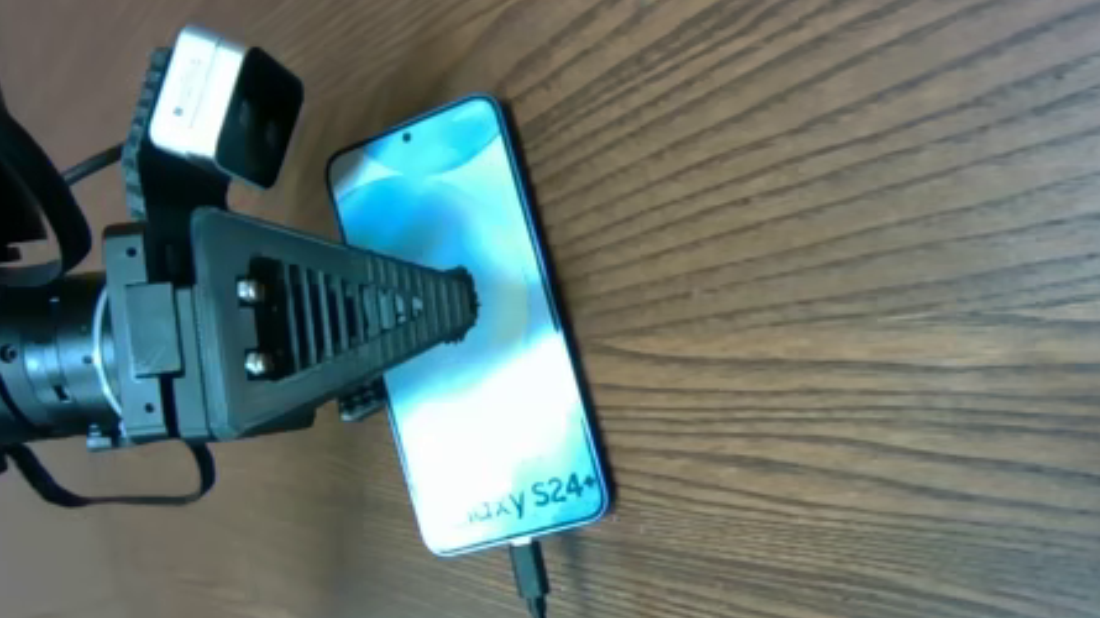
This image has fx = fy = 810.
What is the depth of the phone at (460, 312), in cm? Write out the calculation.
Actual size ≈ 16.4 cm
Edges: (408, 121), (522, 536)
Apparent size = √((522 − 408)² + (536 − 121)²) = 430 px
Distance from the camera = focal length × actual size ÷ apparent size = 810 × 16.4 ÷ 430 = 30.9 cm
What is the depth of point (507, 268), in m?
0.293
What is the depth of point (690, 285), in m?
0.249
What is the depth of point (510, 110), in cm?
29.0
